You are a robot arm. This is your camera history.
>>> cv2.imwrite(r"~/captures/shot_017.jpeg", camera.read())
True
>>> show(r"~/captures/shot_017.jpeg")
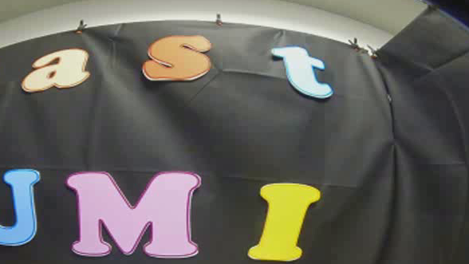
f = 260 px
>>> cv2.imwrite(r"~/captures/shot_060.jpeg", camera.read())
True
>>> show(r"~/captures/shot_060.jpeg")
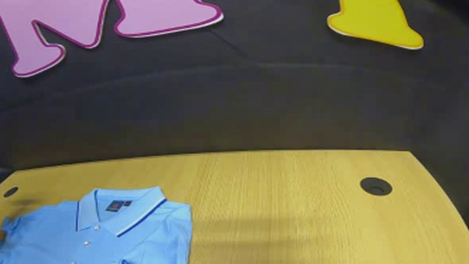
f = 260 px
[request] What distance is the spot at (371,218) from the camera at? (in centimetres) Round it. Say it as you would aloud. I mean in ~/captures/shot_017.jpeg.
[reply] Seventy centimetres.
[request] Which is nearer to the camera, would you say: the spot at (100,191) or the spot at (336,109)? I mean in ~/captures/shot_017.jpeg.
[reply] The spot at (100,191).
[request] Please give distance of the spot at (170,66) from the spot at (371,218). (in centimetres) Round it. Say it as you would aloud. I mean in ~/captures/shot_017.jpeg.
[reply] Eighty centimetres.
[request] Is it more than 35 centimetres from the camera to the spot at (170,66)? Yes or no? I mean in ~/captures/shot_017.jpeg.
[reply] Yes.
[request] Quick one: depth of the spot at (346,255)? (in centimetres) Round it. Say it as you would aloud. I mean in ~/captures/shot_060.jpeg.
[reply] Twenty-eight centimetres.
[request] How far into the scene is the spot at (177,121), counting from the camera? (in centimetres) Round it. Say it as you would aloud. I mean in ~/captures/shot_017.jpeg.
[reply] Sixty-seven centimetres.
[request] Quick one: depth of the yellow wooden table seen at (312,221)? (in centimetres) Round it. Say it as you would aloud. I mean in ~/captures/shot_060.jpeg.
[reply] Thirty-four centimetres.
